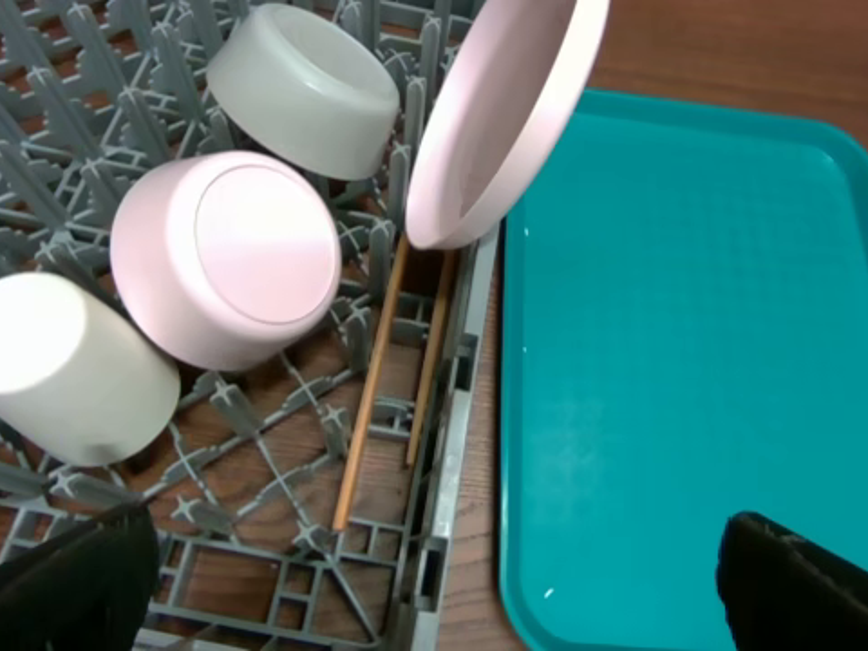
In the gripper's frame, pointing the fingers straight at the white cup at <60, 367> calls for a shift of 157 mm to the left and 49 mm down.
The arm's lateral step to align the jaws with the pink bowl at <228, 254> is 101 mm to the left.
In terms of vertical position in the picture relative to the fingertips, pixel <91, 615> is further down.
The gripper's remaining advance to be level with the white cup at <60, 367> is 137 mm.
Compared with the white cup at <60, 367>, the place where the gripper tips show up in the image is lower.
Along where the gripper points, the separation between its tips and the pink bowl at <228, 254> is 193 mm.
